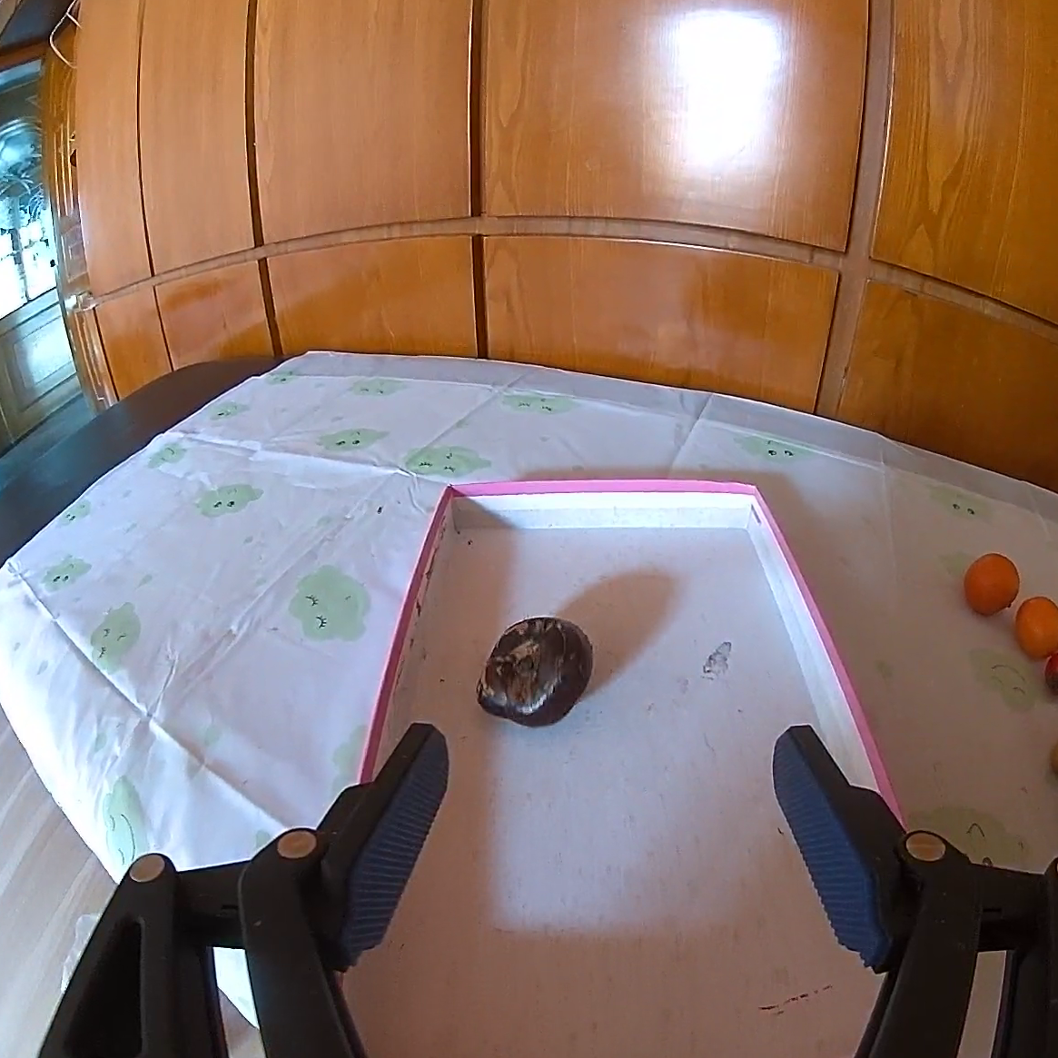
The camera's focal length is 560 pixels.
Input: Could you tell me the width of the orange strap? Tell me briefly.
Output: I can't find the orange strap in this picture.
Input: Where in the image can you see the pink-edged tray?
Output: (604, 487)
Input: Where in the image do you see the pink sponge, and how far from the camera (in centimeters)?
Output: I don't see a pink sponge.
